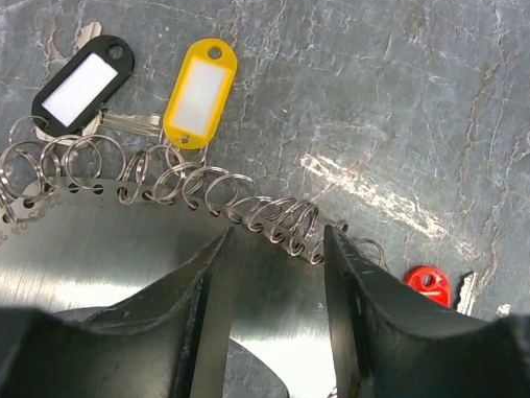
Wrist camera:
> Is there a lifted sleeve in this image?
no
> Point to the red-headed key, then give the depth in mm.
(428, 284), 183 millimeters
